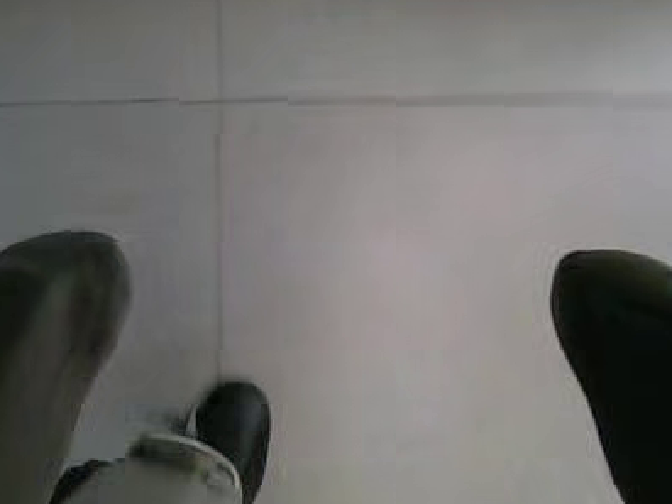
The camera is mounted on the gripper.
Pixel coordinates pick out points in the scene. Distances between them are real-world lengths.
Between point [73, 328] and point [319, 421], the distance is 590mm.
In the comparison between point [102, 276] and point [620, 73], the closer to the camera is point [102, 276].
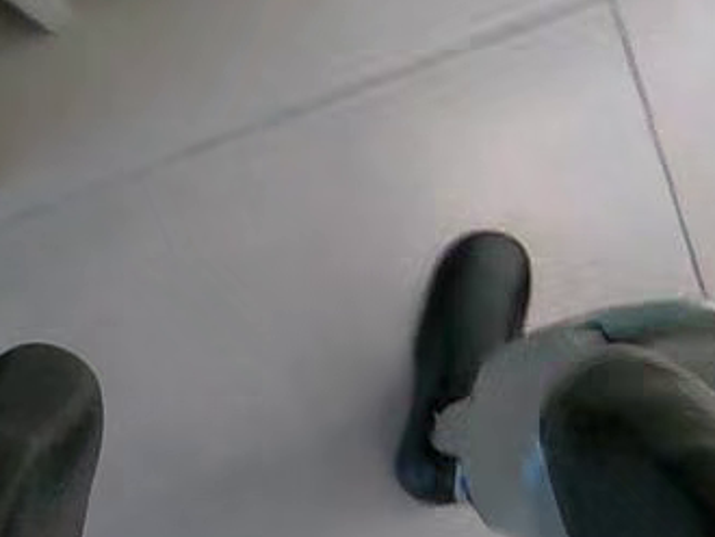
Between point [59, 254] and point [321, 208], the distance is 184mm.
